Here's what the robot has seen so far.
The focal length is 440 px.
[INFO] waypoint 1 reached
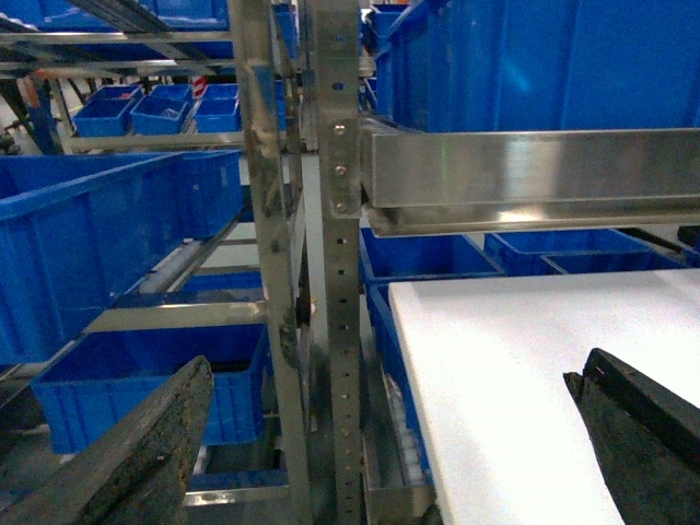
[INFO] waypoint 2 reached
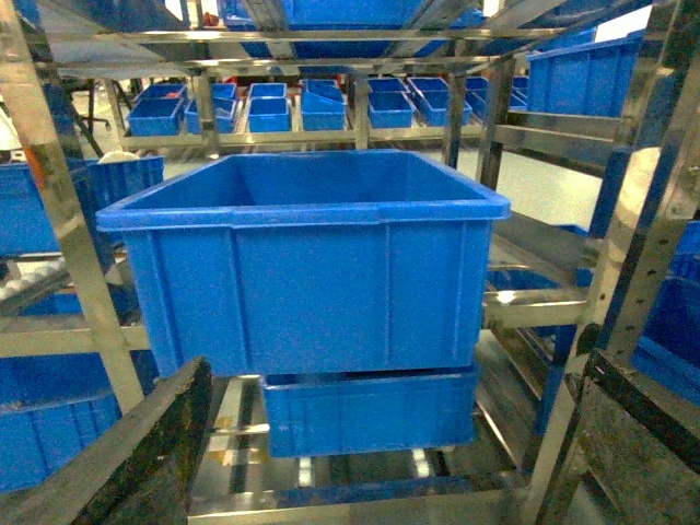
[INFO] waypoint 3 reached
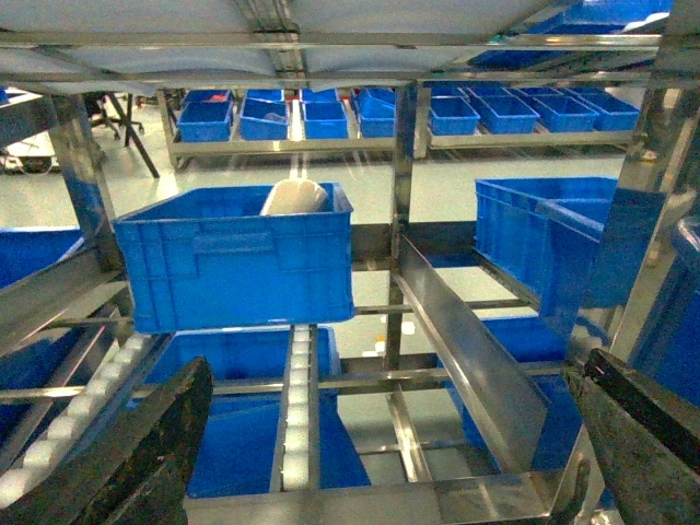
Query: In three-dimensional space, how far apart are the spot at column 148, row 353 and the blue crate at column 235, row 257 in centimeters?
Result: approx. 18.7 centimetres
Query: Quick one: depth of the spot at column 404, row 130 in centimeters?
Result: approx. 92.4 centimetres
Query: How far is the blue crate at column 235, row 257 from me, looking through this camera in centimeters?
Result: approx. 59.2 centimetres
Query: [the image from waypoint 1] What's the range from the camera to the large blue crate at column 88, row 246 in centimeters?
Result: approx. 53.2 centimetres
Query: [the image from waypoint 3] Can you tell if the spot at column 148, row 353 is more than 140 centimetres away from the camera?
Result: nope
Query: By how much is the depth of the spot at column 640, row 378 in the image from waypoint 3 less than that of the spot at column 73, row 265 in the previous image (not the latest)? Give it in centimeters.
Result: 40.3 centimetres
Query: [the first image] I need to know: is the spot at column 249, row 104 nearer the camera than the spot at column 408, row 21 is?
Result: yep
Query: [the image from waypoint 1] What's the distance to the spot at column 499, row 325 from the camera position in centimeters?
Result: approx. 47.6 centimetres
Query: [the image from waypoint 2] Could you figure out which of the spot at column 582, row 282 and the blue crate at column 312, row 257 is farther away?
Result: the spot at column 582, row 282
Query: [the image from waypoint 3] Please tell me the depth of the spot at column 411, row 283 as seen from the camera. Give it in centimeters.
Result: approx. 87.2 centimetres
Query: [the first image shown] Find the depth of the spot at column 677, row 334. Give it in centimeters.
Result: approx. 46.3 centimetres
